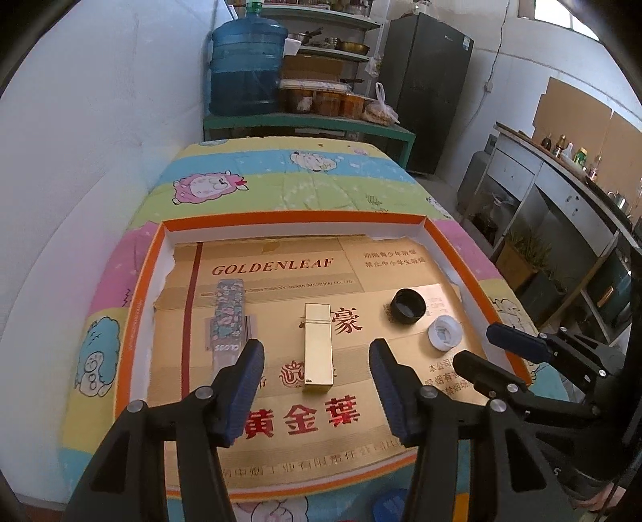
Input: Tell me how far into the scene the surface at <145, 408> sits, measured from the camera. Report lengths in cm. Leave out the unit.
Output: 6.2
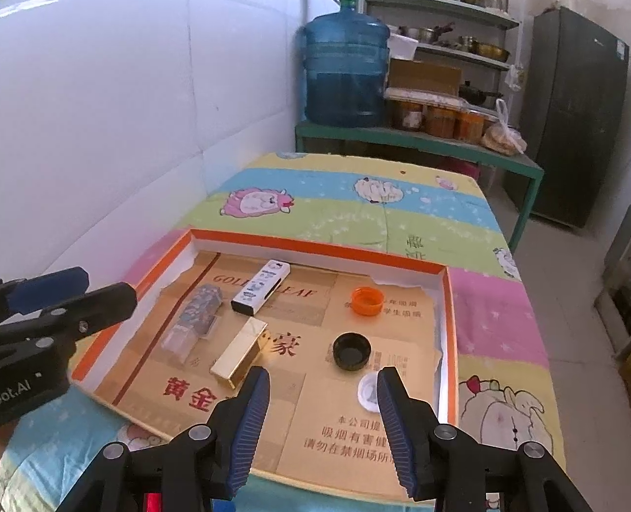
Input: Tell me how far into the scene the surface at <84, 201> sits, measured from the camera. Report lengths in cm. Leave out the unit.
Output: 27.1
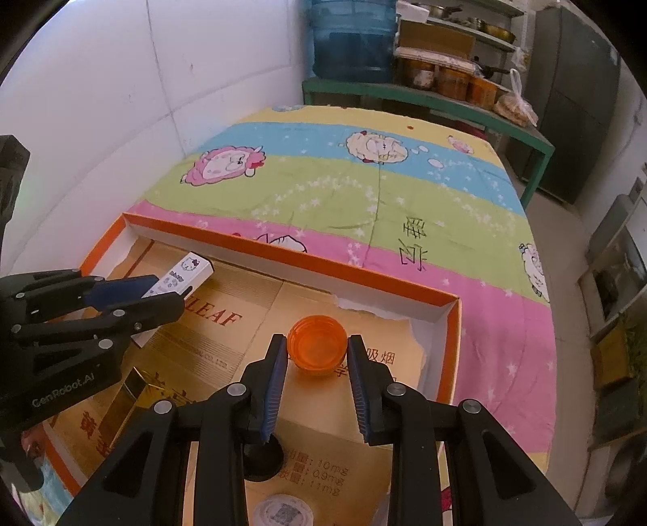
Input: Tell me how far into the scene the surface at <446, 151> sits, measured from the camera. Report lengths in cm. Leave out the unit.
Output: 30.6
